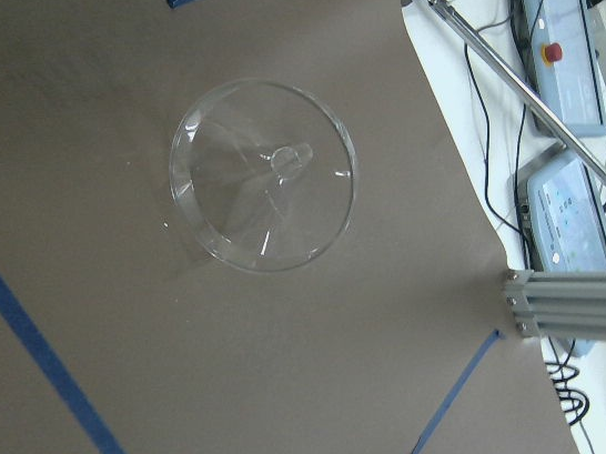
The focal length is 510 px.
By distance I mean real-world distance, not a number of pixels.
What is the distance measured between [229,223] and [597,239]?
2.541 feet

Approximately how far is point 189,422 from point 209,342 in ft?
0.160

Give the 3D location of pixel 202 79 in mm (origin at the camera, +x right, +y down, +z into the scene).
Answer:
(-67, -98, 342)

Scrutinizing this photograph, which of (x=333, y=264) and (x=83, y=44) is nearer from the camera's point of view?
(x=83, y=44)

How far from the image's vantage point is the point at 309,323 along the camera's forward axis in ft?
1.243

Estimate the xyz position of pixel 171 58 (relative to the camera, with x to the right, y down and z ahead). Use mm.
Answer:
(-85, -109, 330)

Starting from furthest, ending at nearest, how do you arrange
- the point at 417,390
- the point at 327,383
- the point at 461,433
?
the point at 461,433 → the point at 417,390 → the point at 327,383

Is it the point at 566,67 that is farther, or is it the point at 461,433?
the point at 566,67

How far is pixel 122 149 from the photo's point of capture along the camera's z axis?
0.304m

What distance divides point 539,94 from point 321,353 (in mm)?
630

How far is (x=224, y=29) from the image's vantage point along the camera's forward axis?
14.07 inches

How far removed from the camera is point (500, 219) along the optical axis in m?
0.749

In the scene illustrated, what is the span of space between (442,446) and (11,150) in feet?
1.348

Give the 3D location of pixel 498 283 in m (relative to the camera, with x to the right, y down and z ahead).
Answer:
(0.202, 0.059, 0.537)

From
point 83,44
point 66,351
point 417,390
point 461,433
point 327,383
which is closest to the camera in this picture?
point 66,351

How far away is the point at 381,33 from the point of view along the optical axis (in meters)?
0.459

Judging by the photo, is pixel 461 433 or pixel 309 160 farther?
pixel 461 433

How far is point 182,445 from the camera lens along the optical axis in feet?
1.012

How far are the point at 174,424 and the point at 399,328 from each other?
20.9 centimetres

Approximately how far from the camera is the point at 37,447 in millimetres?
259

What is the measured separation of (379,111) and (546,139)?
0.532 m

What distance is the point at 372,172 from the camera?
1.434ft

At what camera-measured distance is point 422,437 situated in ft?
1.458
